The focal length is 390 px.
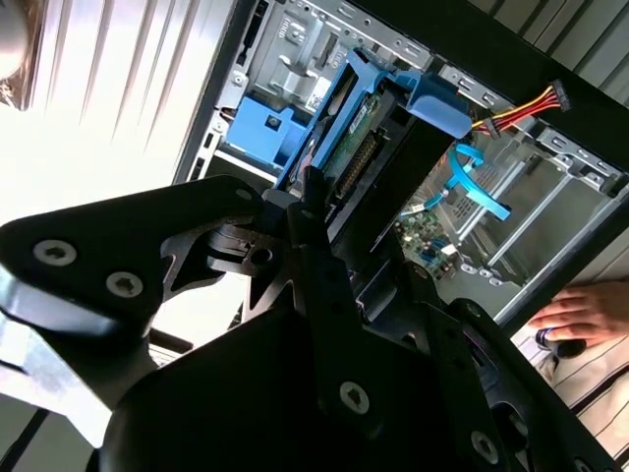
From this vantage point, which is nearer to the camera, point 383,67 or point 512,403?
point 512,403

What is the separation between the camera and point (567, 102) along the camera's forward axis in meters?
0.26

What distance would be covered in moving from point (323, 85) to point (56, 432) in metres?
1.79

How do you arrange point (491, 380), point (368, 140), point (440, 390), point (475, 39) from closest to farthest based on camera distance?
point (440, 390) → point (491, 380) → point (368, 140) → point (475, 39)

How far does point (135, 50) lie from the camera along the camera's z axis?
42.3cm

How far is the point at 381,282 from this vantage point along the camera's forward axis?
0.13 m

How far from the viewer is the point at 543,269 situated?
1.179 feet

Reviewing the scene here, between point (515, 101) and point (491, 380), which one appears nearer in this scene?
point (491, 380)

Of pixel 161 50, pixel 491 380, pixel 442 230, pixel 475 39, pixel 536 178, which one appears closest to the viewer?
pixel 491 380

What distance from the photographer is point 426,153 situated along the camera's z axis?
12.3 centimetres

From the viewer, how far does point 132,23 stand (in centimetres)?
41.0

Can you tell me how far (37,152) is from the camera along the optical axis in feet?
1.58

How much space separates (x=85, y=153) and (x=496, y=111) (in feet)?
1.53

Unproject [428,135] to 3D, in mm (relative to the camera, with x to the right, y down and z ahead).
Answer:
(36, -31, 120)

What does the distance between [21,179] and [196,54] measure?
0.959ft

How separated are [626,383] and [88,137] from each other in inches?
37.73

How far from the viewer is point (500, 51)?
0.864 ft

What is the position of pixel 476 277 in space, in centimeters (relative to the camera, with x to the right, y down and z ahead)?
(20.1, 5.4, 47.9)

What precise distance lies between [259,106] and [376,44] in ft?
0.31

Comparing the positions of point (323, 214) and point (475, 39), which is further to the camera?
point (475, 39)

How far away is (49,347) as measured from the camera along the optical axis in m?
0.06

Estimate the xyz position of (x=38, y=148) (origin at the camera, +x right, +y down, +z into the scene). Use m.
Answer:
(-0.343, -0.106, 0.481)

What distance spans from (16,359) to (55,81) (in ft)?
1.58
